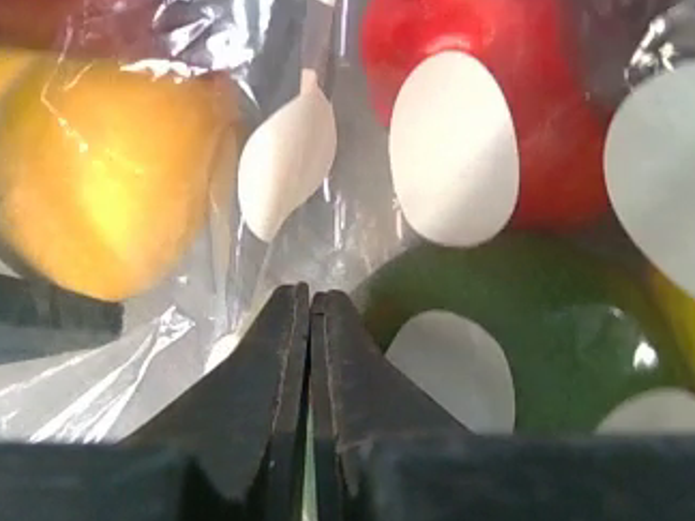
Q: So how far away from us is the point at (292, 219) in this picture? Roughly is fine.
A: That's 6 inches.
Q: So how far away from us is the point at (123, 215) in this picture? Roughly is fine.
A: That's 6 inches.
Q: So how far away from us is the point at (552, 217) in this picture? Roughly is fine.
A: That's 4 inches.
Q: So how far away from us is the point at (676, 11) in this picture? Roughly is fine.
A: That's 4 inches.
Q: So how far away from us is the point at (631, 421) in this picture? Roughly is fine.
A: That's 4 inches.
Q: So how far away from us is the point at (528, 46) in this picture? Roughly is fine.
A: That's 4 inches.
